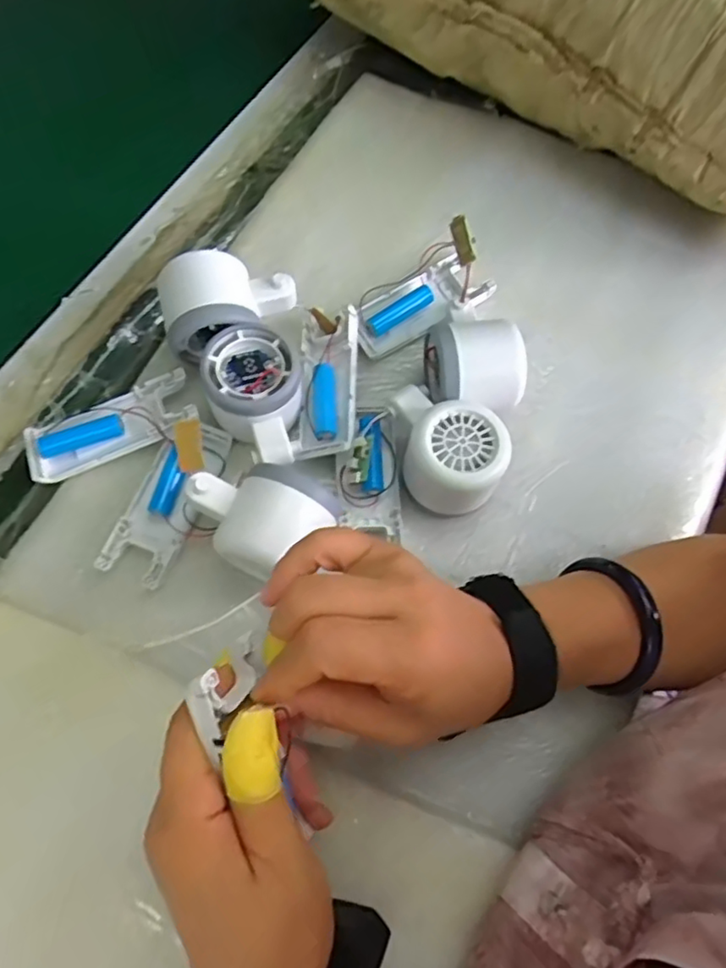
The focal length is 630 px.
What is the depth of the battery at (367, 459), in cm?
39.2
